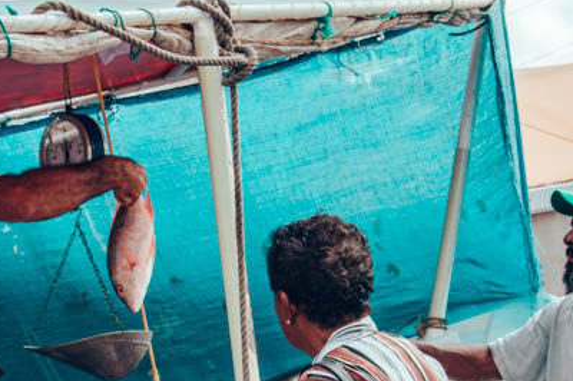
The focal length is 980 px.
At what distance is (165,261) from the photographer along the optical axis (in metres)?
4.87

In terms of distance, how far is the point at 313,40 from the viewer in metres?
3.37

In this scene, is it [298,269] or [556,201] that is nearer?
[298,269]

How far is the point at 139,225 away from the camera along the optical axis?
3151 millimetres

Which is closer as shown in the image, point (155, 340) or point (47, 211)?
point (47, 211)

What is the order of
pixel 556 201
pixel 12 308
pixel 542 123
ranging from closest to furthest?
pixel 556 201 → pixel 12 308 → pixel 542 123

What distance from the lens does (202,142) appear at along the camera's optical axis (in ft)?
16.4

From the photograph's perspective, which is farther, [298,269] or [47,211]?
[47,211]

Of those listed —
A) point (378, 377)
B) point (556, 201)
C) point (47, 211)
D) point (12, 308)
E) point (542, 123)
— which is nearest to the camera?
point (378, 377)

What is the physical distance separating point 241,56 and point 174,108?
2155 mm

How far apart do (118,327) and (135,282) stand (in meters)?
1.65

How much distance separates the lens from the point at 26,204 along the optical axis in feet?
8.81

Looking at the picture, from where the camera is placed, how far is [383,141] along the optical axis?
5.18 m

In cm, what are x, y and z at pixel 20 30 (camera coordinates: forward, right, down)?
(251, -68, -41)

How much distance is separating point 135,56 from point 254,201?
2.23m

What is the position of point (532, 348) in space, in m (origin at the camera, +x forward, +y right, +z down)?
(3.43, 0.83, 0.54)

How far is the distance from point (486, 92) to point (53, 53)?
304 cm

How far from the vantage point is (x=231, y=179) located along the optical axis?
3.02 meters

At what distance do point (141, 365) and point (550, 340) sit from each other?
82.6 inches

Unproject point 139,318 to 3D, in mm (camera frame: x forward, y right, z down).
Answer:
(4898, -738, 646)

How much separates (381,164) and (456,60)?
2.11 ft

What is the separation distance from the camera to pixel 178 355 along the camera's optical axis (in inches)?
192

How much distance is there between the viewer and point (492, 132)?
17.1 ft
